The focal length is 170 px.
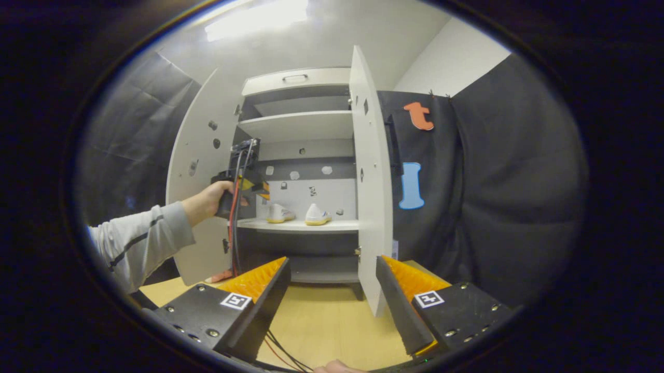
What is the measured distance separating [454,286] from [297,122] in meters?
0.720

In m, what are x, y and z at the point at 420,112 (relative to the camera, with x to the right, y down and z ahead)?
(0.628, -0.636, 0.952)

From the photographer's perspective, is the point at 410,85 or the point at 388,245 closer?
the point at 388,245

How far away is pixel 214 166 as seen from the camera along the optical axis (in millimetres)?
448

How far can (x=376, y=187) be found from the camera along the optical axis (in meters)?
0.280

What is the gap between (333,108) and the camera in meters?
0.765

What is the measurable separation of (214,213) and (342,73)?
2.556 feet

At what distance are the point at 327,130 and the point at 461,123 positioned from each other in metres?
1.004

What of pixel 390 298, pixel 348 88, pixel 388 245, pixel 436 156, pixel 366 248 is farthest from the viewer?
pixel 436 156

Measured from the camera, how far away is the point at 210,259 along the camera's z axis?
1.247 feet

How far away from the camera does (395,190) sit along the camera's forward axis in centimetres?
92.7

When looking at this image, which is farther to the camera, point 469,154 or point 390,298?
point 469,154

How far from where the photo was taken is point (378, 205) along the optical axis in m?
0.269

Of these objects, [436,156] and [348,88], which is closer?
[348,88]

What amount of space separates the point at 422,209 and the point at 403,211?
122mm

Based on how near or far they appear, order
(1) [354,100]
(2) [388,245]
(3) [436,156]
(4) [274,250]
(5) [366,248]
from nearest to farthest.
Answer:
1. (2) [388,245]
2. (5) [366,248]
3. (1) [354,100]
4. (4) [274,250]
5. (3) [436,156]

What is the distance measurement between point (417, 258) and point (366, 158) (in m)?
0.932

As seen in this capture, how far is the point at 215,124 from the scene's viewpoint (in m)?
0.419

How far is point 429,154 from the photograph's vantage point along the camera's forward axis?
0.927m

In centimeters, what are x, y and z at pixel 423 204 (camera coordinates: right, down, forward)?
(55.0, 9.9, 90.1)

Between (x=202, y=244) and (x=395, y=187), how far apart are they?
97.0 cm

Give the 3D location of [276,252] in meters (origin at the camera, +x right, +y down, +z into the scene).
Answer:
(-0.278, 0.346, 0.737)

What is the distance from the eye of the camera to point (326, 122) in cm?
64.0
